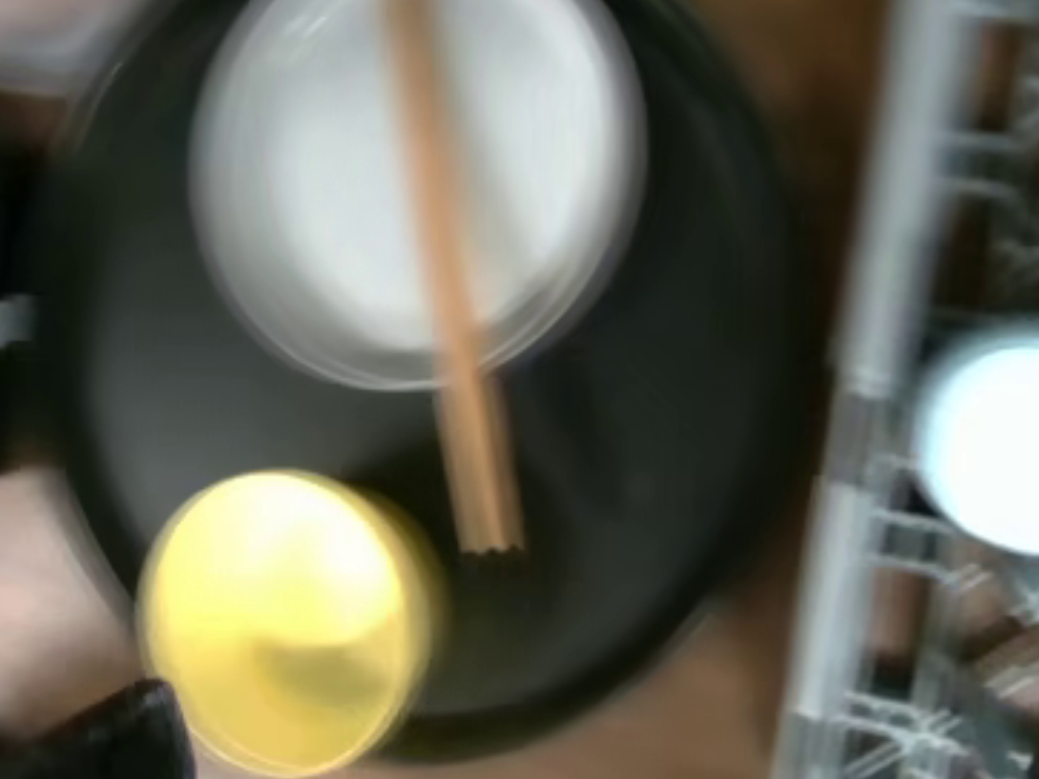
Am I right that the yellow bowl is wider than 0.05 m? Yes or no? yes
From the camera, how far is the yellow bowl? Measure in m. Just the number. 0.411
